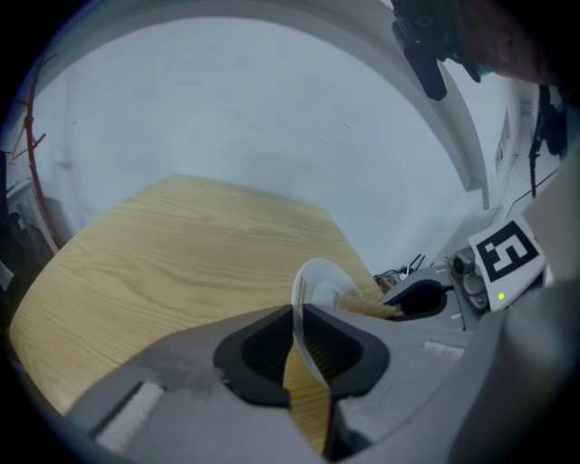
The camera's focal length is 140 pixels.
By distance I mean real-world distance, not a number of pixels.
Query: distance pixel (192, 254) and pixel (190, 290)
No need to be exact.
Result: around 60mm
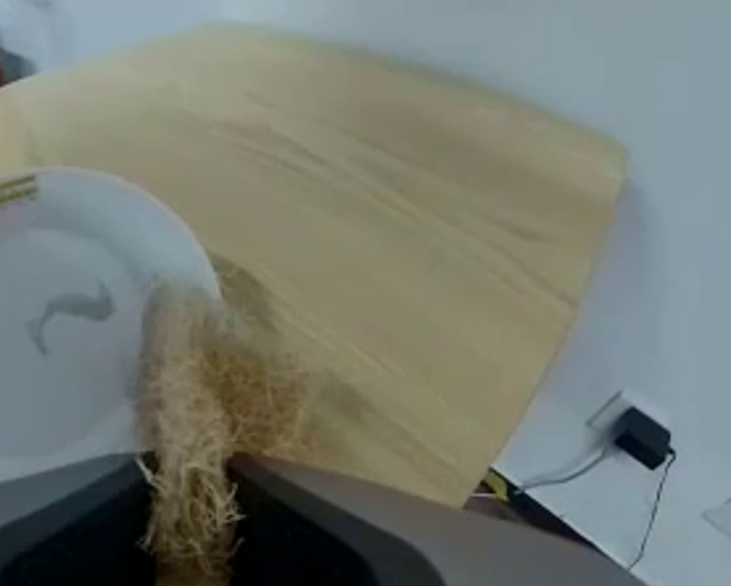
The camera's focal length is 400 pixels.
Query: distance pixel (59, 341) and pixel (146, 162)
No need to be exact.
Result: around 162mm
